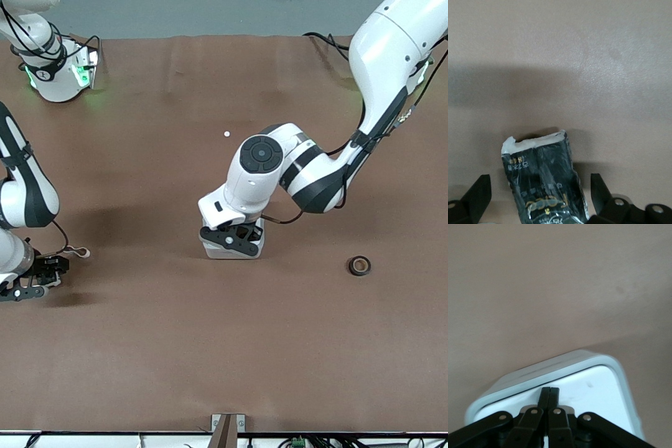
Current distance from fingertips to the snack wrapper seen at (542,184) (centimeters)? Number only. 3.9
